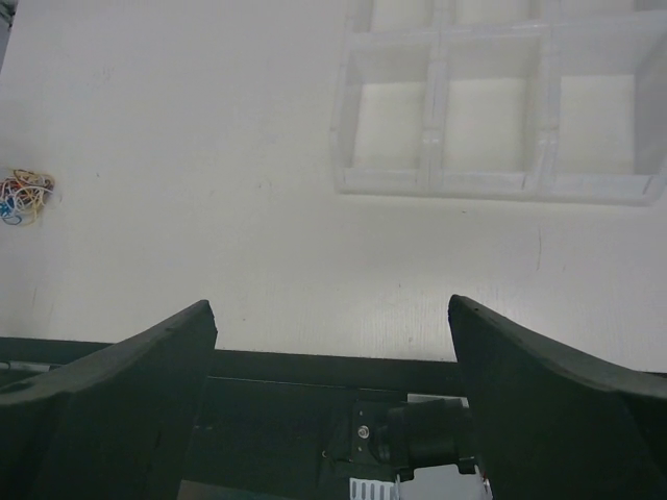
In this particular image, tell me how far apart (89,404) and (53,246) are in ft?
2.388

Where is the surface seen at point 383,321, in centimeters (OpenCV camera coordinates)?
(5.9, 8.8, 51.6)

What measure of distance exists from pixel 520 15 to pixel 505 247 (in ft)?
1.045

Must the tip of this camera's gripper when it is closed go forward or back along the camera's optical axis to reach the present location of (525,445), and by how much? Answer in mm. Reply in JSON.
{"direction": "back", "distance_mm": 59}

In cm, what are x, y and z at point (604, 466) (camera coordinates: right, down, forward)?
(4.3, 3.5, 6.5)

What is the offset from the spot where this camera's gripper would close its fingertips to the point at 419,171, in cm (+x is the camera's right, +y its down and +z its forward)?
(10.3, -11.6, 34.8)

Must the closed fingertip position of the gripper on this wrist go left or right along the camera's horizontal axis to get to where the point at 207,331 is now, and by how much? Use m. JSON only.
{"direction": "left", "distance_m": 0.042}

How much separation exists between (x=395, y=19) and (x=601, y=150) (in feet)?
1.094

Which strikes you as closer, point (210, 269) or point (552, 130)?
point (552, 130)

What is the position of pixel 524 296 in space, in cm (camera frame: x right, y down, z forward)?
(22.6, 5.3, 48.6)

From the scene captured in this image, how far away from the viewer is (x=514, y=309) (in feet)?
1.592

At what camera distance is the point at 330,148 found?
53.4 centimetres

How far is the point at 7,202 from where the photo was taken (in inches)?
26.53

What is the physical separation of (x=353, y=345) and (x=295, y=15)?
1.717 feet

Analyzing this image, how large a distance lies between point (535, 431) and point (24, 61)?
1.024 metres

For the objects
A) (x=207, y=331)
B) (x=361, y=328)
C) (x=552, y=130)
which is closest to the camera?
(x=207, y=331)

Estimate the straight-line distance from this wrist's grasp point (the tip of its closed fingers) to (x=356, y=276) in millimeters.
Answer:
389

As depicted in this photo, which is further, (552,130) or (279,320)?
(279,320)

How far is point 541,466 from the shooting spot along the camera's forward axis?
0.084 metres

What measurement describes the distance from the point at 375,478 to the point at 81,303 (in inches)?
19.77

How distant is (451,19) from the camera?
0.484 m

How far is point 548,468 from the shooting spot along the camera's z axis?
3.18 inches

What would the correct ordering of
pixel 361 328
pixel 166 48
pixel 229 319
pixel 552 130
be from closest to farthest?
pixel 552 130
pixel 361 328
pixel 229 319
pixel 166 48

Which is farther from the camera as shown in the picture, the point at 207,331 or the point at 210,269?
the point at 210,269

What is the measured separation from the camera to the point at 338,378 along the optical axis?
1.672ft

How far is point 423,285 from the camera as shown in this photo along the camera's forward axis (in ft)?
1.691

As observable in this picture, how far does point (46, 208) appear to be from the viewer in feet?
2.249
